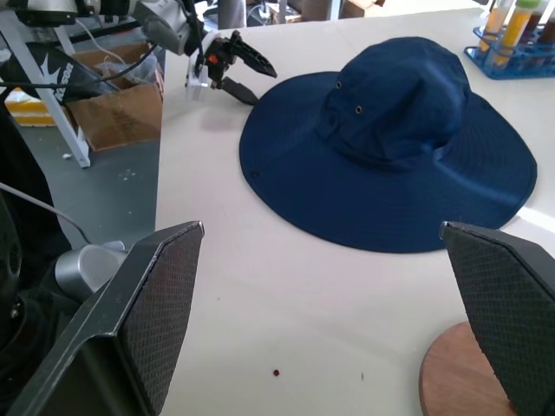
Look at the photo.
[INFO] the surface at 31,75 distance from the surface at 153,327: 1500 mm.
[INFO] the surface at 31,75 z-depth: 1209 mm.
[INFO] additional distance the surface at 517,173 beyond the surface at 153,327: 371 mm.
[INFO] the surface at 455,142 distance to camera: 471 mm.
